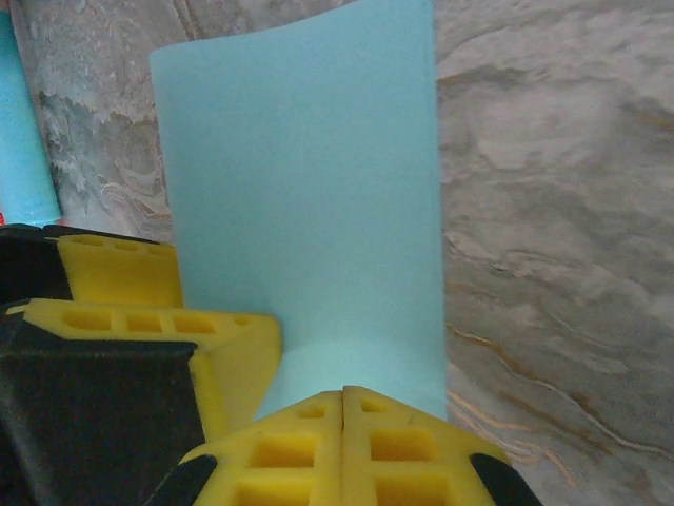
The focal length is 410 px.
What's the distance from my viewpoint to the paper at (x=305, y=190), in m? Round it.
Close to 0.12 m.
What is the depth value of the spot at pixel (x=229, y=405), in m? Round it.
Maybe 0.10 m.
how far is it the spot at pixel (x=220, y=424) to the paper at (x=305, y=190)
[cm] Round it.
Just about 7 cm.
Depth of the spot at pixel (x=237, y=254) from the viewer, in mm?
143 mm, roughly.
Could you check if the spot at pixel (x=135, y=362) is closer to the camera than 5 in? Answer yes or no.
yes
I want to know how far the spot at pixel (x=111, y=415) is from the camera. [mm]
It's 83 mm away.
